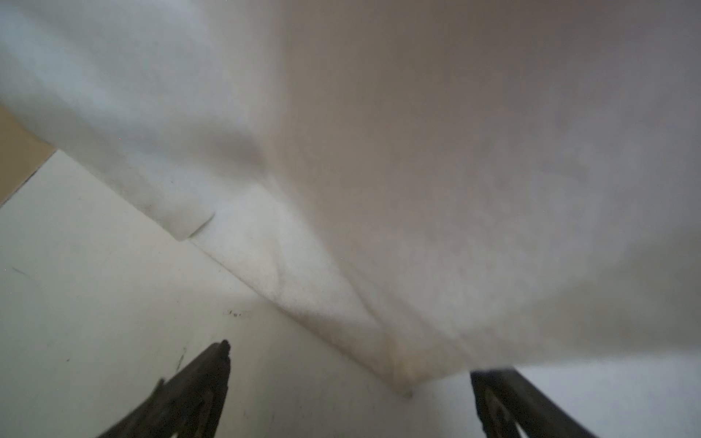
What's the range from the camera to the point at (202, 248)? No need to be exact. Looks like 15 cm.
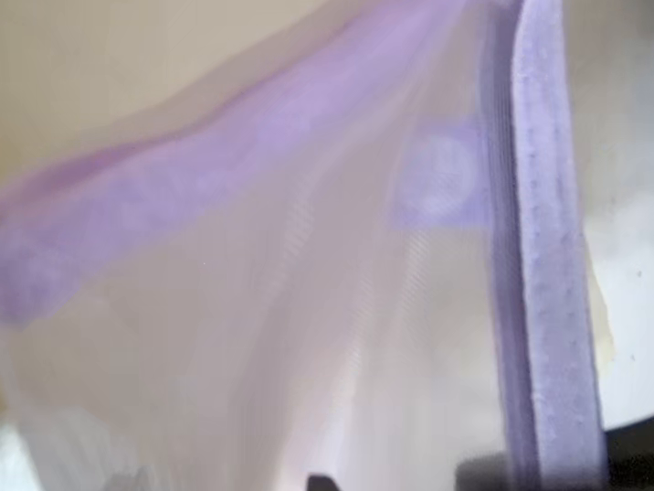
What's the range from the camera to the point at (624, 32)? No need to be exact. Looks like 20 cm.
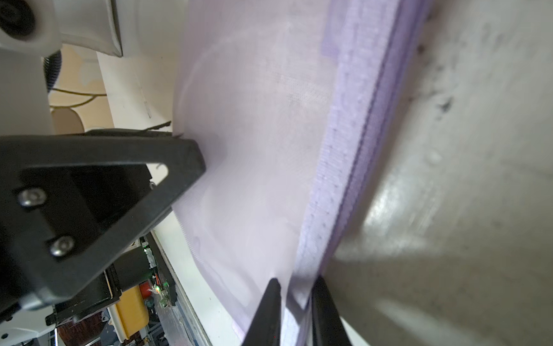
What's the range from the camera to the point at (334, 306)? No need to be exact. Looks like 8 cm.
